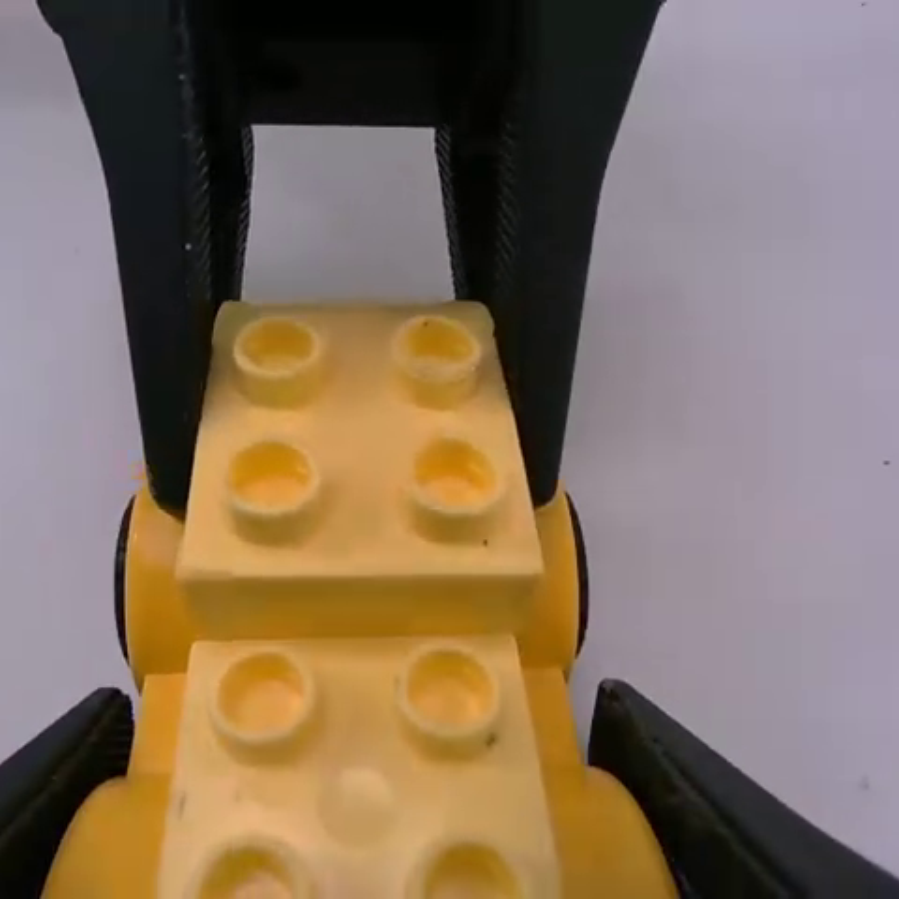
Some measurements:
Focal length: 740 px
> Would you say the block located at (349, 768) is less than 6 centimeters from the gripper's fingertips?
yes
